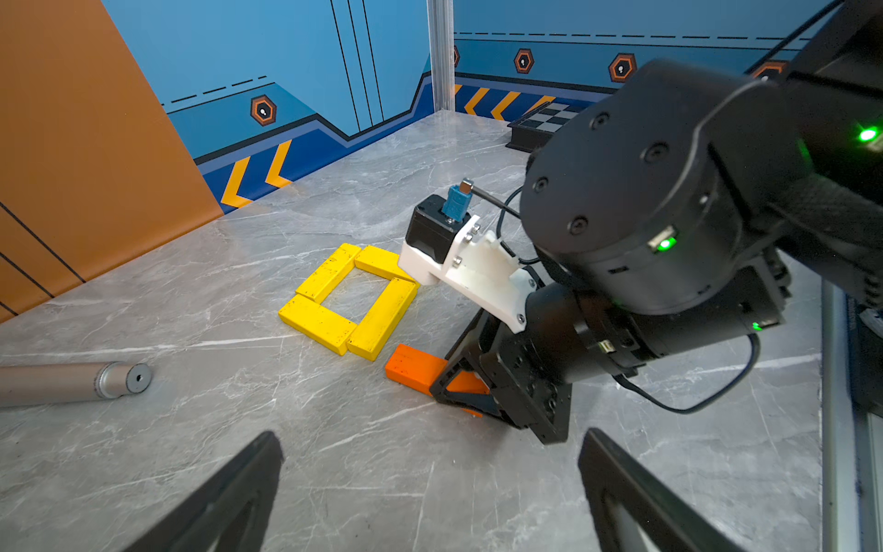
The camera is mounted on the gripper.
Lining my fingers up with the bright yellow rectangular block near (305, 315) takes a sideways move of 13.3 centimeters to the left.
Counting only the direction the gripper points, the bright yellow rectangular block near (305, 315) is ahead of the jaw tips by 20.8 centimeters.
